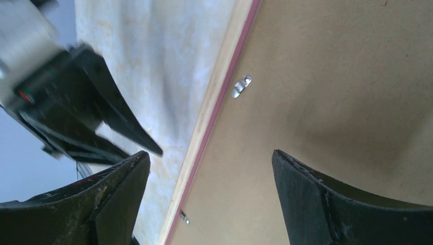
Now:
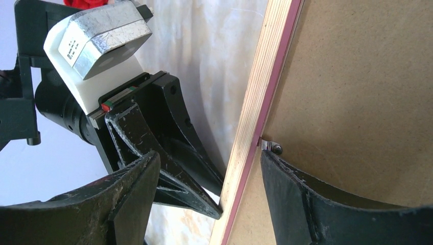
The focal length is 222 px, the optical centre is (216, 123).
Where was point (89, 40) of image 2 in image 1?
out of view
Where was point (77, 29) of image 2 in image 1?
out of view
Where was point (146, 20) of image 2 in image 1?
moved
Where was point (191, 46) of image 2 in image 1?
out of view
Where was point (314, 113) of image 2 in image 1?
[277, 49]
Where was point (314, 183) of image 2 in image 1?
on the gripper
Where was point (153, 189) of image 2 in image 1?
on the gripper
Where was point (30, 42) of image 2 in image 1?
out of view
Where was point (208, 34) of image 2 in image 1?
out of view
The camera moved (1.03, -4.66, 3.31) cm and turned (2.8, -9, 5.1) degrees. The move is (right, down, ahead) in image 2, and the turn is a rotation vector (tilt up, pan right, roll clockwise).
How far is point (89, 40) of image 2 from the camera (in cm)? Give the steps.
Same point in image 1: out of view, so can't triangulate
Depth by eye ≈ 11.7 cm
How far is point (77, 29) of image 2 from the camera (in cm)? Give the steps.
Same point in image 1: out of view, so can't triangulate
Depth by eye ≈ 11.7 cm
